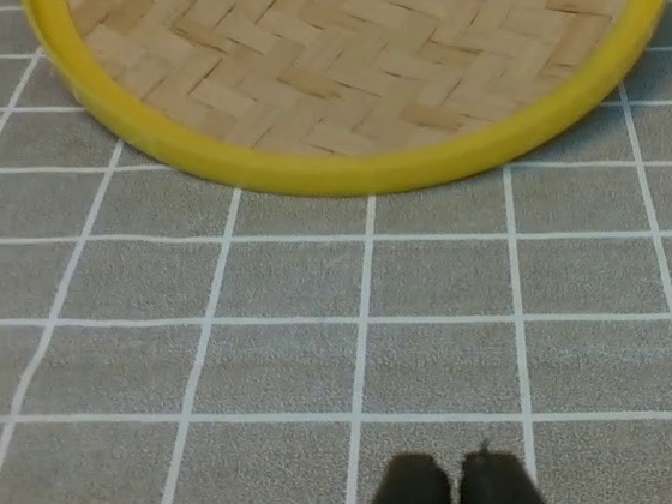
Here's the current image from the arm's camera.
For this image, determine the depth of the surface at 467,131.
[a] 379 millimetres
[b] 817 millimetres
a
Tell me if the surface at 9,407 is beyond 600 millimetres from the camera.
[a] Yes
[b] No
b
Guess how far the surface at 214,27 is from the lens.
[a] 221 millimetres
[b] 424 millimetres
b
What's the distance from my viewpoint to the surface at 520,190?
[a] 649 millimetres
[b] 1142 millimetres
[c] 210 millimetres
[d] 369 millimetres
d
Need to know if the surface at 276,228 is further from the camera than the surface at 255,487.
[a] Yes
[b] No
a
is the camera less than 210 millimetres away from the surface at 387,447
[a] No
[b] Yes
a
